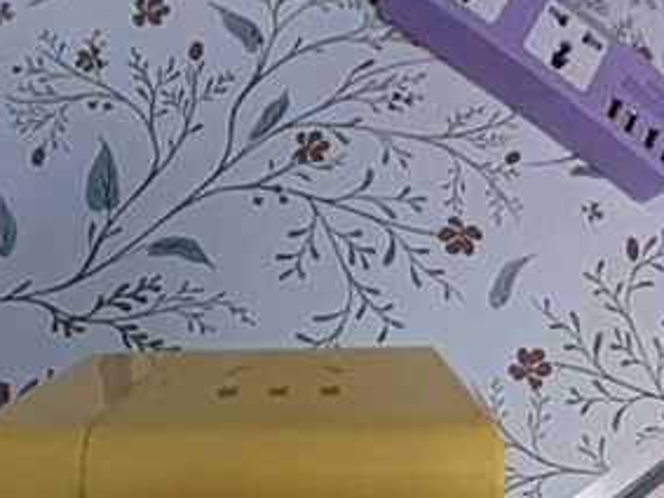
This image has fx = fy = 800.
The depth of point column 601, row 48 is 0.358m.
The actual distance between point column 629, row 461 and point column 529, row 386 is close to 0.060m.
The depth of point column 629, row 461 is 0.332m.
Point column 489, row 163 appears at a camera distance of 0.356m.
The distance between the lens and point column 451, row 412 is 0.085m.
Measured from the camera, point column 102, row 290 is 0.308m away.
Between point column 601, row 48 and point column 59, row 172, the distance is 0.251m.
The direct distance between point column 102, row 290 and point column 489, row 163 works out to 0.177m.
